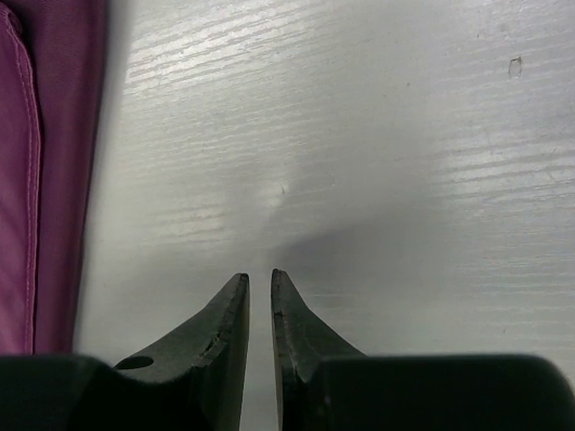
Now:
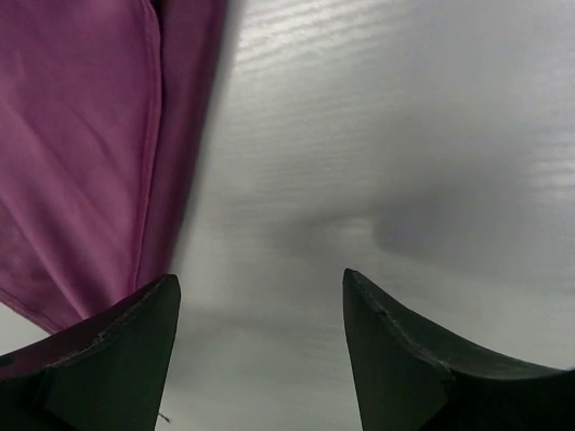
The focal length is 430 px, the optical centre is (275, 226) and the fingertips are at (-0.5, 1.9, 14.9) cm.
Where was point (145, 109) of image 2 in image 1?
[25, 143]
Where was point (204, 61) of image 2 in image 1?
[86, 90]
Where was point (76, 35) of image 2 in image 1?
out of view
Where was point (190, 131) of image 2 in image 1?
[75, 163]
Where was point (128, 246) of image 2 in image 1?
[18, 284]
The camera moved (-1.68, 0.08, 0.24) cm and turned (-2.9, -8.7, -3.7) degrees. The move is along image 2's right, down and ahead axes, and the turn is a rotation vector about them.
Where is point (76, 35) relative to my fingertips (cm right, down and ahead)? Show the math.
In image 1: out of view, so can't triangulate
Estimated depth ≈ 18.0 cm
Right of the camera = (x - centre x) × depth / focal length = (76 - 275) × 18.0 / 430 = -8.3 cm
Down from the camera = (y - centre y) × depth / focal length = (35 - 226) × 18.0 / 430 = -8.0 cm
From the fingertips = (right, down, depth) - fingertips = (-8.3, -8.0, 18.0) - (-0.5, 1.9, 14.9) = (-7.8, -9.9, 3.1) cm
Between the fingers? no
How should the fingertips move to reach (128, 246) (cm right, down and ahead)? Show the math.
In image 1: (18, 284)
Lens distortion: small
Without the rotation = (18, 284) rotated by (2.9, 8.7, 3.7) degrees = (98, 245)
Shift in x = 98 - 128 = -30 px
Pixels from centre = 98 - 275 = -177 px
Depth = (focal length × move right - pixels from centre × move ahead) / shift = (430 × (-1.68) - (-177) × 0.24) / (-30) = (-722.4 - (-42.48)) / (-30) = -679.92 / (-30) = 22.7 cm
Right of the camera = (x - centre x) × depth / focal length = (128 - 275) × 22.7 / 430 = -7.8 cm
Down from the camera = (y - centre y) × depth / focal length = (246 - 226) × 22.7 / 430 = 1.1 cm
From the fingertips = (right, down, depth) - fingertips = (-7.8, 1.1, 22.7) - (-0.5, 1.9, 14.9) = (-7.3, -0.8, 7.8) cm
Between the fingers? no
